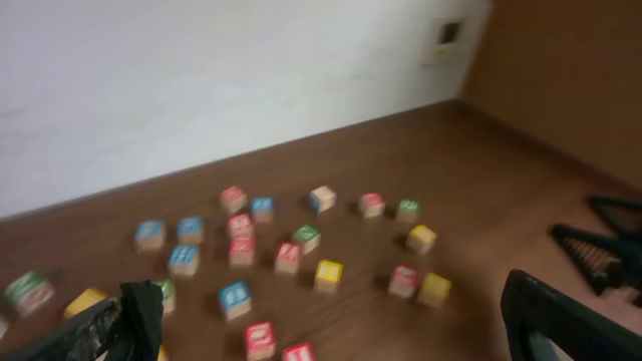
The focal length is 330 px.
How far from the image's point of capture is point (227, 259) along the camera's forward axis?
19.51 inches

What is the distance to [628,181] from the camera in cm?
78.7

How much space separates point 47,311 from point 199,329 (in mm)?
191

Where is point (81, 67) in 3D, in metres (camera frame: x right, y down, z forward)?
(-0.339, -0.160, 0.456)

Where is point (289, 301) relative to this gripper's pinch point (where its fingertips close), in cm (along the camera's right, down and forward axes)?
(-4.4, 13.4, 35.8)

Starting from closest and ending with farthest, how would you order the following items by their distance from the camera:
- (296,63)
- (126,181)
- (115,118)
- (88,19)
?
(88,19) → (115,118) → (126,181) → (296,63)

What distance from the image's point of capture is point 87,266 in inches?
18.12

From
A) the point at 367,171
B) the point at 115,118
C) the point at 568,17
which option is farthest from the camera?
the point at 568,17

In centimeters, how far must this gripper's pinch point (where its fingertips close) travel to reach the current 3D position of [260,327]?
33.4

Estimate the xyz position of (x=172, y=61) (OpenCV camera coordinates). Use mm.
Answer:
(-240, -192, 519)

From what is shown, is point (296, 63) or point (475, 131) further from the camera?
point (475, 131)

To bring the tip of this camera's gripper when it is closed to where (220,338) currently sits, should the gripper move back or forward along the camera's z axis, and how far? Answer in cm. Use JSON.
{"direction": "forward", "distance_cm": 30.8}

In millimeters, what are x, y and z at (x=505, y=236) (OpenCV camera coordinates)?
(341, 102, 601)

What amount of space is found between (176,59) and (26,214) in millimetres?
345

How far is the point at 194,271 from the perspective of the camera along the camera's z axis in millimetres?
466

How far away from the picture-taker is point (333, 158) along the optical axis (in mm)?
736

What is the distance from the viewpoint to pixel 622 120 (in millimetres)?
768

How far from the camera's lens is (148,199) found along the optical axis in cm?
57.4

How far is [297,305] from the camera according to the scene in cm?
45.0

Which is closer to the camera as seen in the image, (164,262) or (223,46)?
(164,262)

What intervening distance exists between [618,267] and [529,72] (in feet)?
2.469

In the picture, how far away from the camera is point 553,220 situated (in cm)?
65.4

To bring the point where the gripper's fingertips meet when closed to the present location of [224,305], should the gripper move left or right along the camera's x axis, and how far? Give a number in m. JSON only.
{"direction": "left", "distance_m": 0.123}

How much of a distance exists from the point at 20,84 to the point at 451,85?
1032 millimetres

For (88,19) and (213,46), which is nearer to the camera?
(88,19)

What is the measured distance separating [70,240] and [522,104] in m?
1.105

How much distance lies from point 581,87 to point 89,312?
105.7 centimetres
